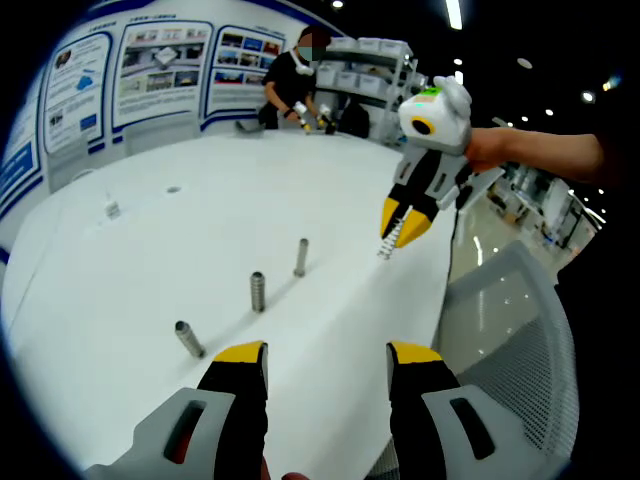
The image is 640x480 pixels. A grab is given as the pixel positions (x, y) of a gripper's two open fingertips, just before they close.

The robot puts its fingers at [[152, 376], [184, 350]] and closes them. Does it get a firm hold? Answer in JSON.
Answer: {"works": false, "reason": "finger_hits_object"}

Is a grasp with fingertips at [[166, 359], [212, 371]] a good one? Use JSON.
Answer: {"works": false, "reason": "misses"}

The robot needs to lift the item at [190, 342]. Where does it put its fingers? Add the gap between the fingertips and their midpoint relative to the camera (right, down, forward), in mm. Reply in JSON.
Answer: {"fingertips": [[175, 342], [208, 341]], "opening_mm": 35, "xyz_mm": [-122, 90, 154]}

